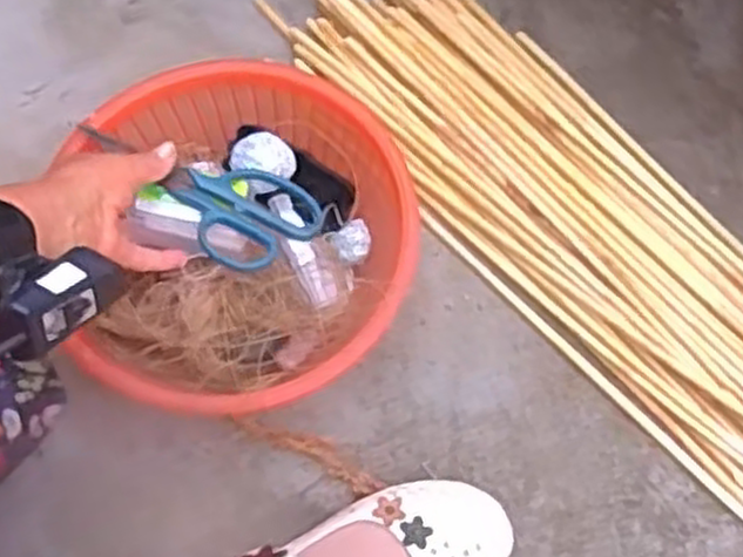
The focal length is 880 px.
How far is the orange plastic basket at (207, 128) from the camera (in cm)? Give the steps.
Edge pixels: (239, 58), (239, 417)
True span ≈ 27.8 cm
Span in the image = 417 - 58 = 359 px
Depth = focal length × true span / span in the image = 880 × 27.8 / 359 = 68.1 cm
